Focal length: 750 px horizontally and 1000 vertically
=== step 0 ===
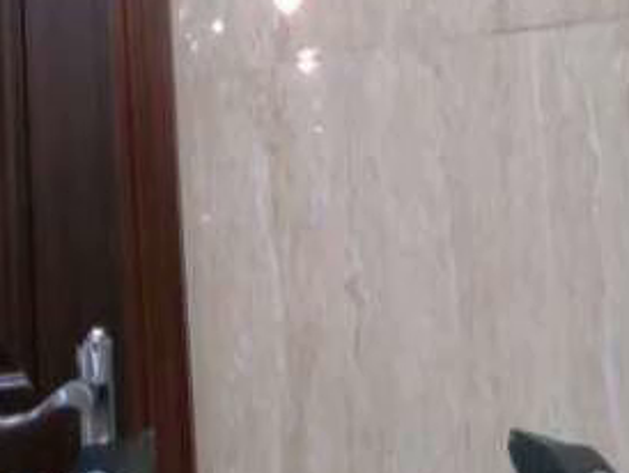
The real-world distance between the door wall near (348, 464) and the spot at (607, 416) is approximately 230 mm.
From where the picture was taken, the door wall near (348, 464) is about 680 mm away.
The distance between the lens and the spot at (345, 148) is 692 mm.
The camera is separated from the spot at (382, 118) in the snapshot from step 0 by 691 mm.
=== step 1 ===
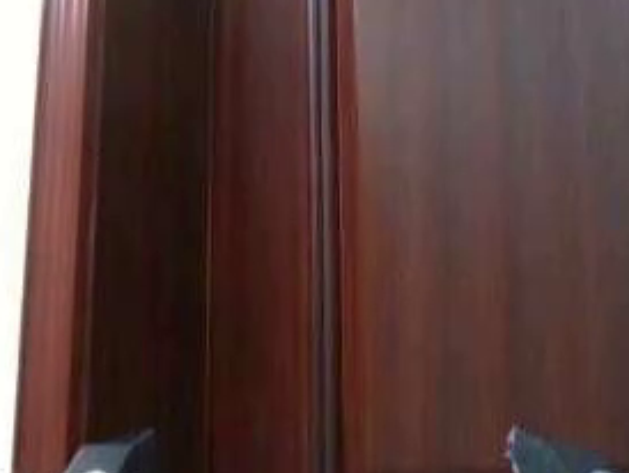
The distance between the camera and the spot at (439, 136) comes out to 436 mm.
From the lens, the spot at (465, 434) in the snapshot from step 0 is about 674 mm away.
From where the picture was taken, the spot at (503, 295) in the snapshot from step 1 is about 391 mm away.
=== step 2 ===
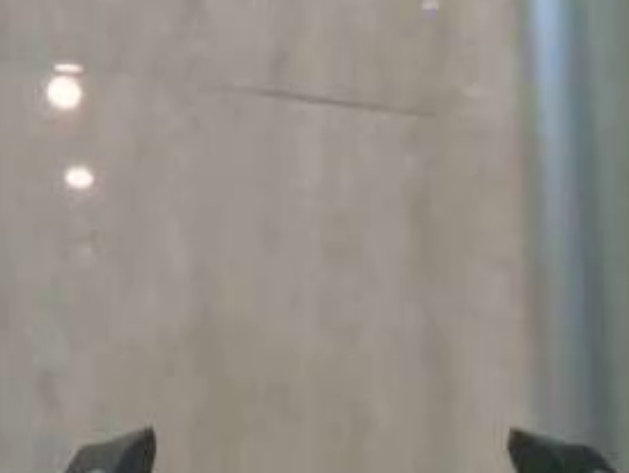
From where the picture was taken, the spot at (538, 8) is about 629 mm away.
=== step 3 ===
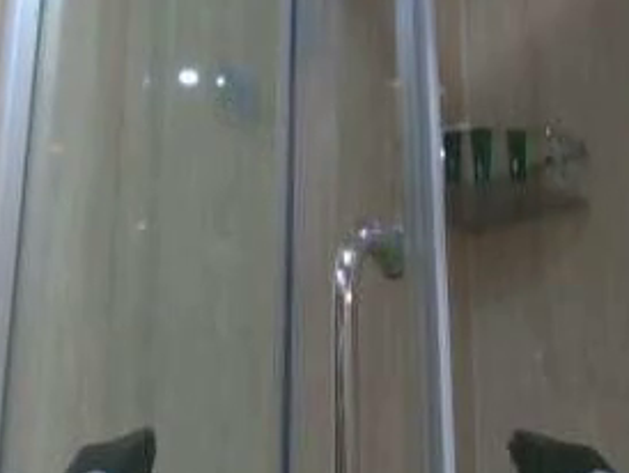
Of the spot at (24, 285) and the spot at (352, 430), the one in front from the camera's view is the spot at (352, 430).
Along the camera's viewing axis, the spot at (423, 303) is 420 mm out.
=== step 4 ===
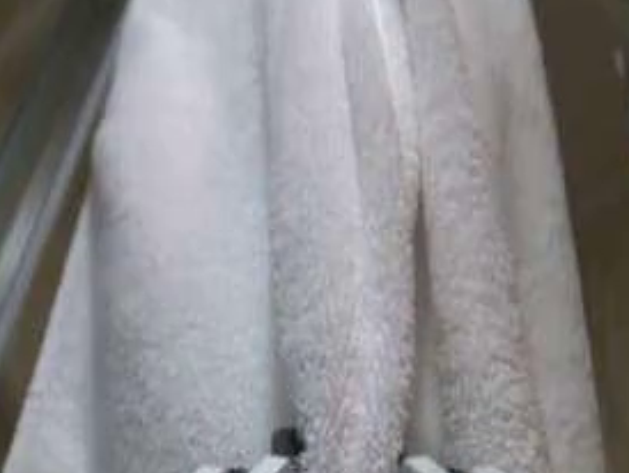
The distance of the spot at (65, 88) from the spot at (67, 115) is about 42 mm.
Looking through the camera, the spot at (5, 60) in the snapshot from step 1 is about 756 mm away.
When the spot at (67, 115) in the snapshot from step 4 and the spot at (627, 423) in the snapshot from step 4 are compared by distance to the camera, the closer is the spot at (67, 115) in the snapshot from step 4.
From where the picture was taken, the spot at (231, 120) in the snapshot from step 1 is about 601 mm away.
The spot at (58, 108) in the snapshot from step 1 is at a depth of 575 mm.
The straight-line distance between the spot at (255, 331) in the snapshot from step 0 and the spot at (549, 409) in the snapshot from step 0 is 267 mm.
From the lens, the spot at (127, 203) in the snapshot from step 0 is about 688 mm away.
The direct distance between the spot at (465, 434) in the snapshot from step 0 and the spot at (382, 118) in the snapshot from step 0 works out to 226 mm.
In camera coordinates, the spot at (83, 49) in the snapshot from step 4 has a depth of 745 mm.
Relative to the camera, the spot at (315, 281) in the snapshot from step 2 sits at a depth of 546 mm.
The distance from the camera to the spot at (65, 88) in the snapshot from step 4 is 696 mm.
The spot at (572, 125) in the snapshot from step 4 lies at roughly 1224 mm from the camera.
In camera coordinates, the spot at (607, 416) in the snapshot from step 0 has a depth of 667 mm.
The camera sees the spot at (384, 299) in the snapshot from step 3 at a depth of 429 mm.
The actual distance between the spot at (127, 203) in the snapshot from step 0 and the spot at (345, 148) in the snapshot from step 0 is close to 205 mm.
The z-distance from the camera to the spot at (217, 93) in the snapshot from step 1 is 620 mm.
